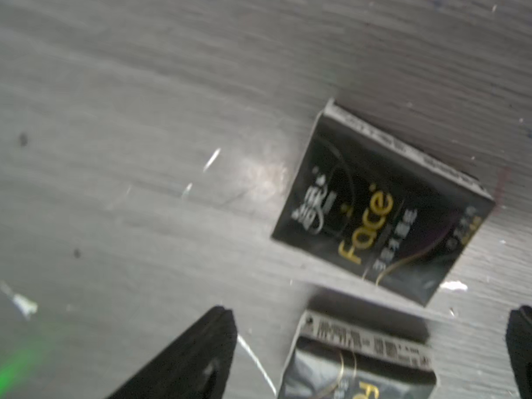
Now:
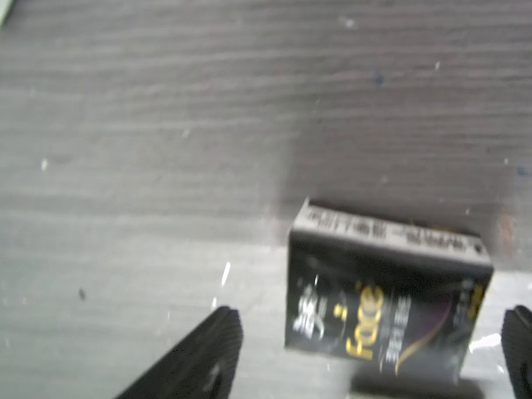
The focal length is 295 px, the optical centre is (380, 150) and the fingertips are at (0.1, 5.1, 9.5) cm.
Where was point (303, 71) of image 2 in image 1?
out of view
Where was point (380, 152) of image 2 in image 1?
[415, 76]
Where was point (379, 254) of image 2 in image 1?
[401, 163]
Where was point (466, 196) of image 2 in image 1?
[476, 143]
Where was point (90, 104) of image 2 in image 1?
out of view
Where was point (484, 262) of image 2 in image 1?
[487, 196]
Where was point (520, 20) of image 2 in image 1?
out of view
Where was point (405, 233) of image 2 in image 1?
[421, 155]
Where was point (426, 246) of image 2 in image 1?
[440, 170]
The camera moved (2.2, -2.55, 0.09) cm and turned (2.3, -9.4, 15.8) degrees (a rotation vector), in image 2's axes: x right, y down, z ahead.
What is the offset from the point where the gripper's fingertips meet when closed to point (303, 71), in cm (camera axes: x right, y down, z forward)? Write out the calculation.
In image 1: out of view, so can't triangulate
Depth by eye ≈ 9.5 cm
Right of the camera = (x − centre x) × depth / focal length = (303 − 380) × 9.5 / 295 = -2.5 cm
Down from the camera = (y − centre y) × depth / focal length = (71 − 150) × 9.5 / 295 = -2.5 cm
From the fingertips = (right, down, depth) − fingertips = (-2.5, -2.5, 9.5) − (0.1, 5.1, 9.5) = (-2.6, -7.6, 0.0) cm
If I closed now, would that point be between the fingertips? no
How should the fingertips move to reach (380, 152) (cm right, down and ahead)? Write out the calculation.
In image 1: (415, 76)
Lens distortion: small
Corrected for the turn = (415, 76) rotated by (-2.3, 9.4, -15.8) degrees = (444, 73)
Disparity in y = 73 − 152 = -79 px
Pixels from centre = 73 − 150 = -77 px
Depth = (focal length × move down − pixels from centre × move ahead) / disparity = (295 × (-2.55) − (-77) × 0.09) / (-79) = (-752.25 − (-6.93)) / (-79) = -745.32 / (-79) = 9.4 cm
Right of the camera = (x − centre x) × depth / focal length = (380 − 380) × 9.4 / 295 = 0.0 cm
Down from the camera = (y − centre y) × depth / focal length = (152 − 150) × 9.4 / 295 = 0.1 cm
From the fingertips = (right, down, depth) − fingertips = (0.0, 0.1, 9.4) − (0.1, 5.1, 9.5) = (-0.1, -5.0, -0.1) cm
If I closed now, would that point be between the fingertips? no
